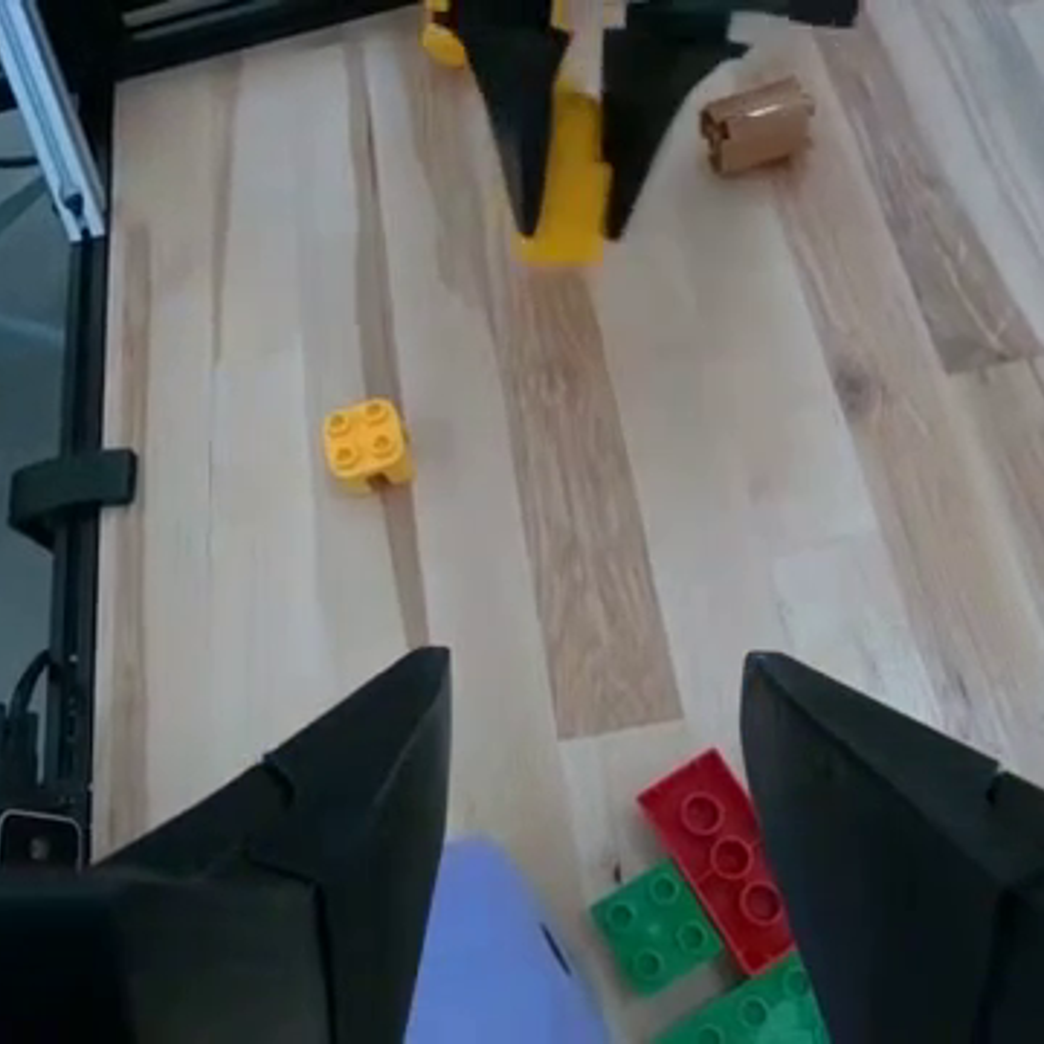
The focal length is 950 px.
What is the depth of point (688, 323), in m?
0.41
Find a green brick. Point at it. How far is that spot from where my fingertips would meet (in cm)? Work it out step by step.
Where the fingertips would meet: at (603, 685), depth ~ 10.9 cm
Green brick: at (648, 917), depth ~ 30.1 cm
Ahead = object depth - fingertip depth = 30.1 - 10.9 = 19.2 cm
Right of the fingertips ~ 3.3 cm
Down from the fingertips ~ 10.8 cm
Distance = sqrt(ahead**2 + right**2 + down**2) = sqrt(19.2**2 + 3.3**2 + 10.8**2) = 22.3 cm
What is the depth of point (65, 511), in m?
0.41
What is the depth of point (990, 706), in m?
0.33
